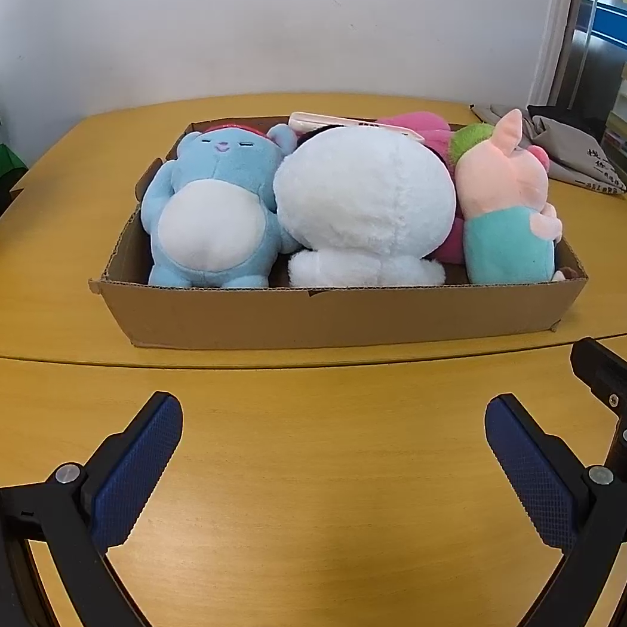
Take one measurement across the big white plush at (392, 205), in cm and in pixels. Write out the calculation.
Real size ~ 15.4 cm
Edges: (277, 208), (455, 204)
Size in the image = sqrt((455 - 277)**2 + (208 - 204)**2) = 178 px
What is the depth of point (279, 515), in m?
0.225
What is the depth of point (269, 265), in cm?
33.3
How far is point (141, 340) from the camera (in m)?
0.301
